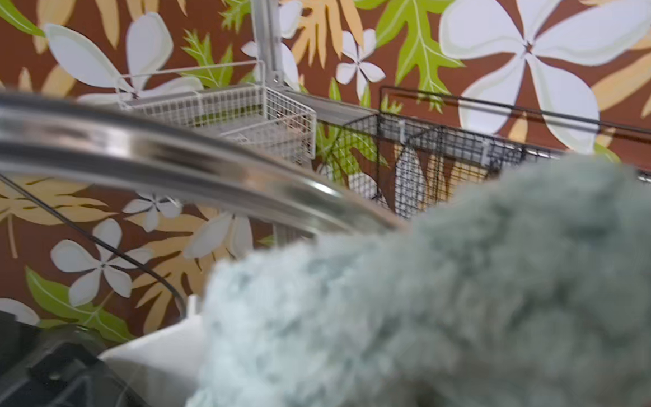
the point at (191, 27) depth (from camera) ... 0.665m
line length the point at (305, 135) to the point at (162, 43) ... 0.258m
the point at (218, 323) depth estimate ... 0.062m
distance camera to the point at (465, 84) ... 0.500m
